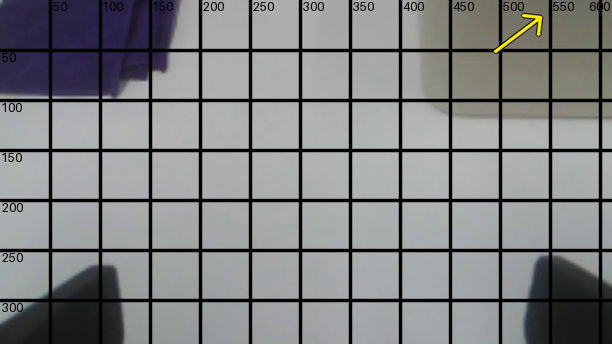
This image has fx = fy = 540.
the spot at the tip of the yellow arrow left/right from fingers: right 5.5 in
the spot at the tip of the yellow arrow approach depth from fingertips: 9.2 in
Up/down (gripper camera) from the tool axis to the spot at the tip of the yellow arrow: up
